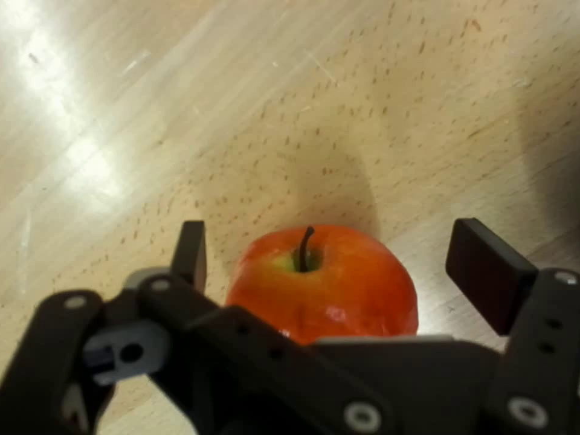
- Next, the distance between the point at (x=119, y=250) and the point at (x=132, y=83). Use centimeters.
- about 8.8 centimetres
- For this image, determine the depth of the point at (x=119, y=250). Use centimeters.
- about 23.5 centimetres
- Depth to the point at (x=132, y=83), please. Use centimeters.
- about 20.8 centimetres
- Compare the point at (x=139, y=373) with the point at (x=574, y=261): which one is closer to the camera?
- the point at (x=139, y=373)
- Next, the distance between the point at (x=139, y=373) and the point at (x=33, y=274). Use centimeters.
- about 16.9 centimetres
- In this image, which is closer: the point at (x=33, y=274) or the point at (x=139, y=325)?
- the point at (x=139, y=325)
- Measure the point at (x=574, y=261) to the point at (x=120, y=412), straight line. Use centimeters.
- about 25.9 centimetres
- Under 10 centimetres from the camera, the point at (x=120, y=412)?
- no
